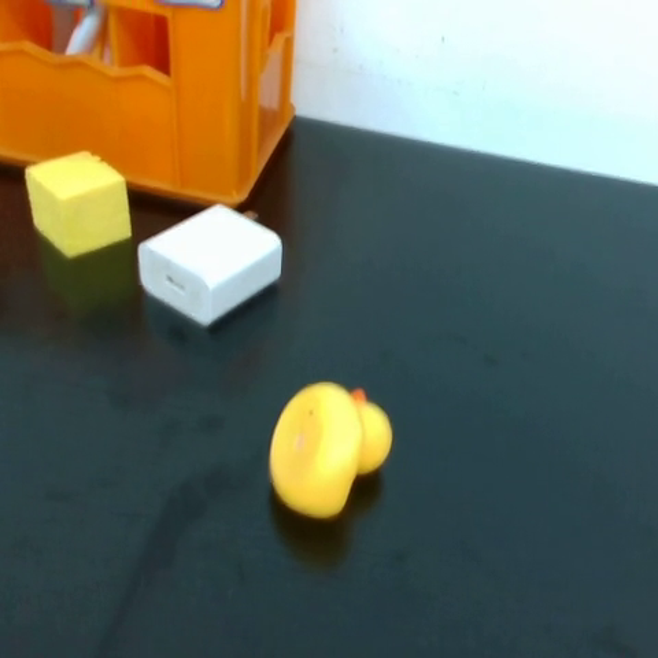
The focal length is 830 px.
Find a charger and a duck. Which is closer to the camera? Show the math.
Charger: at (207, 261), depth ≈ 41.3 cm
Duck: at (325, 446), depth ≈ 32.8 cm
Compare the depths: 32.8 < 41.3
Closer to the camera: duck
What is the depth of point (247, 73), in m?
0.456
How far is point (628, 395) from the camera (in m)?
0.436
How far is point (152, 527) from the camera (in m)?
0.328
